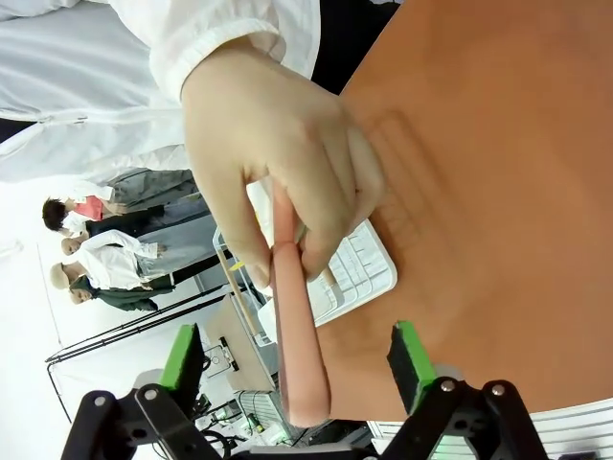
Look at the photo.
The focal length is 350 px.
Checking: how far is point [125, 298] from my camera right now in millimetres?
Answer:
2997 mm
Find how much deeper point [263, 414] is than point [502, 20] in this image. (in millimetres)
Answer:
1734 mm
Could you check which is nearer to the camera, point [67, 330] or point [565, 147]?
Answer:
Point [565, 147]
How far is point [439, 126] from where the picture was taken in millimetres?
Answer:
433 mm
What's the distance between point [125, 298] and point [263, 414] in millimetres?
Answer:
1828 mm
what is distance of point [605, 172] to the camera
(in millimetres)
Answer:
258 mm
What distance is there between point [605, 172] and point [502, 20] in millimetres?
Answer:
202 mm
